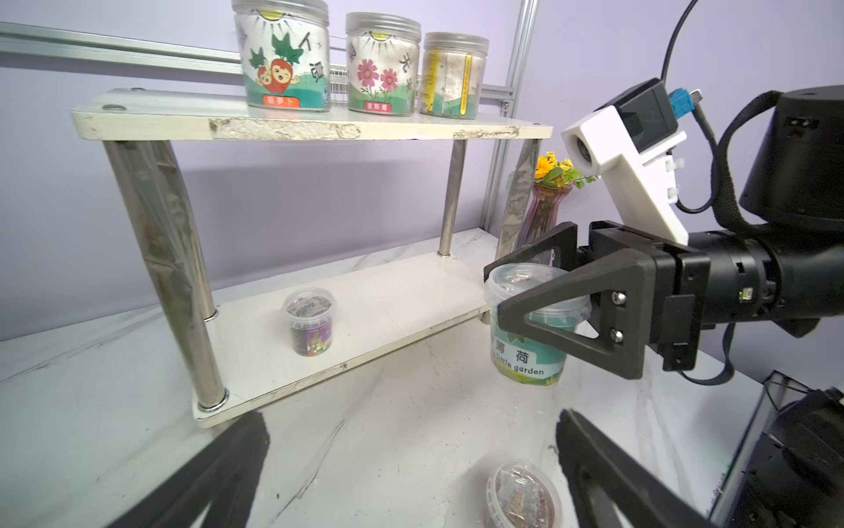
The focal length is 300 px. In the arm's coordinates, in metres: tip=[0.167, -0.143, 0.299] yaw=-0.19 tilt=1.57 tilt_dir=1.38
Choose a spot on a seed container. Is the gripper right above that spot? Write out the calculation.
Seed container: at (525, 361)
Spot straight below the gripper: below the picture
Gap right in the picture ≈ 0.081 m
Gap up in the picture ≈ 0.088 m
Picture right, in the arm's axes = (cos(yaw), sin(yaw)) = (cos(-0.19), sin(-0.19)) = (0.982, -0.189)
Picture up, in the arm's axes = (-sin(yaw), cos(yaw)) = (0.189, 0.982)
Move = gap right × picture right + gap up × picture up = 0.081 × (0.982, -0.189) + 0.088 × (0.189, 0.982) = (0.096, 0.071) m
New position = tip + move = (0.167, -0.143) + (0.096, 0.071) = (0.263, -0.072) m
Length of the move = √(0.096² + 0.071²) = 0.119 m
Lined up (within 0.02 m)? 0.119 ≥ 0.02, so no
